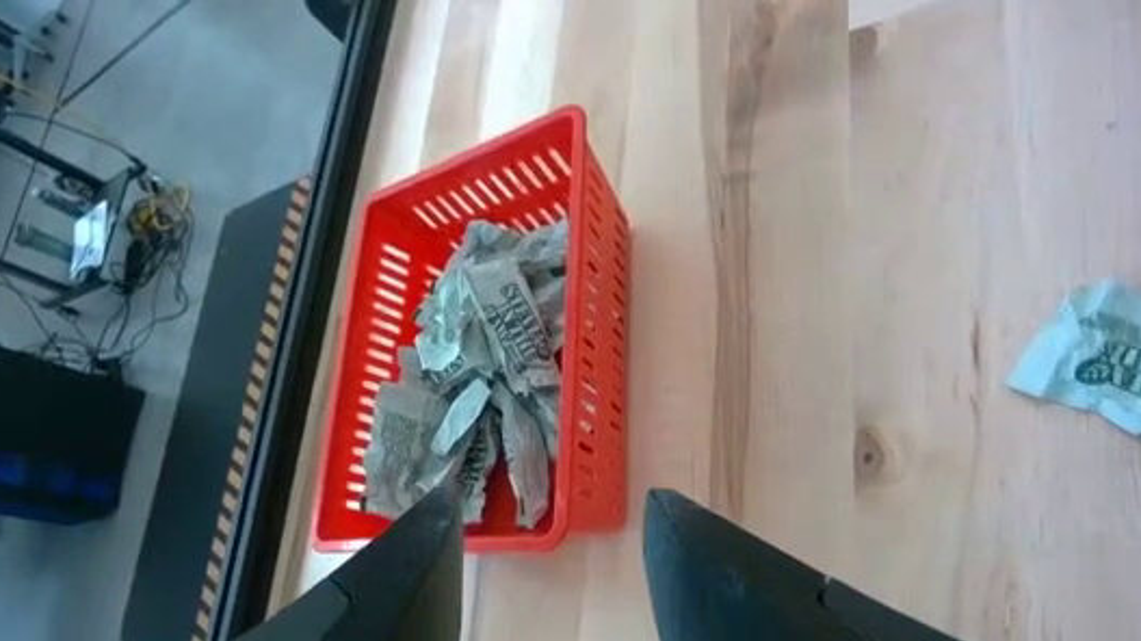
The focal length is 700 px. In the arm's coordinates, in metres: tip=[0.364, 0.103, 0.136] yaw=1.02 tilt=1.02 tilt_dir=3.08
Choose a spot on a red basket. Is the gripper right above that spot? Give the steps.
Red basket: pixel (525, 180)
Going straight down, the gripper lands at: (803, 637)
Error right in the picture ~ -0.054 m
Error up in the picture ~ 0.169 m
Picture right, in the arm's axes = (cos(yaw), sin(yaw)) = (cos(1.02), sin(1.02)) = (0.523, 0.852)
Picture up, in the arm's axes = (-sin(yaw), cos(yaw)) = (-0.852, 0.523)
Move = error right * picture right + error up * picture up = -0.054 * (0.523, 0.852) + 0.169 * (-0.852, 0.523) = (-0.172, 0.042) m
New position = tip + move = (0.364, 0.103) + (-0.172, 0.042) = (0.192, 0.145) m
Length of the move = sqrt((-0.172)**2 + 0.042**2) = 0.177 m
Lined up (within 0.02 m)? 0.177 >= 0.02, so no
